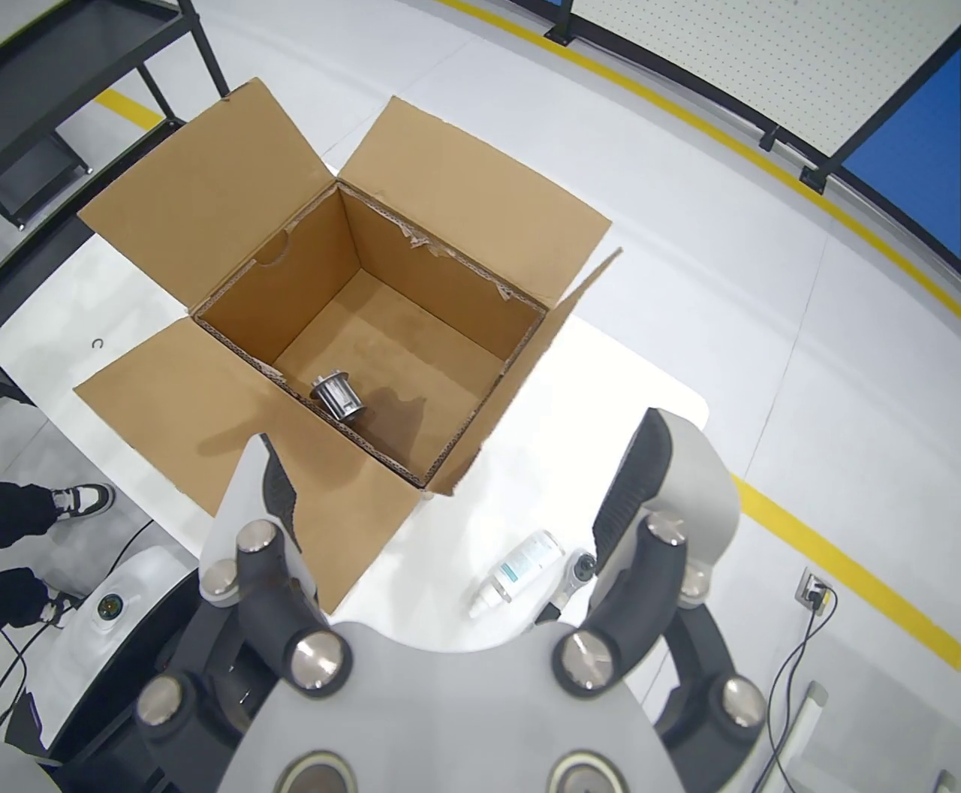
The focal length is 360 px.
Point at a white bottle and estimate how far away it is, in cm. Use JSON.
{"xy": [538, 552], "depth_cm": 44.1}
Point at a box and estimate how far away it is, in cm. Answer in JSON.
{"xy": [425, 271], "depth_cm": 47.0}
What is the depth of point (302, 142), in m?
0.392
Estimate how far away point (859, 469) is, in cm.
127.0
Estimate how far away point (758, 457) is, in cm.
124.6
